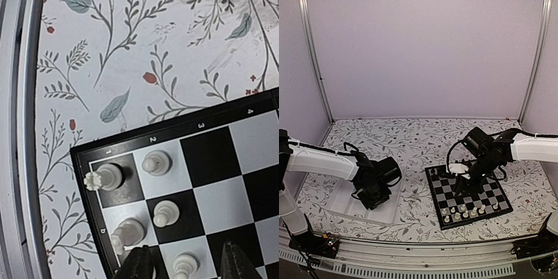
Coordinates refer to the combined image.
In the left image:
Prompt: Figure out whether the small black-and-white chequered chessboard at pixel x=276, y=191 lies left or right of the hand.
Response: right

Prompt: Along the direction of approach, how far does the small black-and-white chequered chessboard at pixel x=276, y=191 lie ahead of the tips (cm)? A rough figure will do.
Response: 6

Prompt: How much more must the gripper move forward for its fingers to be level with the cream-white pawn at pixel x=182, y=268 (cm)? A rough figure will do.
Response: 4

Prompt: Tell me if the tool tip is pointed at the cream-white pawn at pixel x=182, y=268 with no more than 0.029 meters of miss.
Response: No.

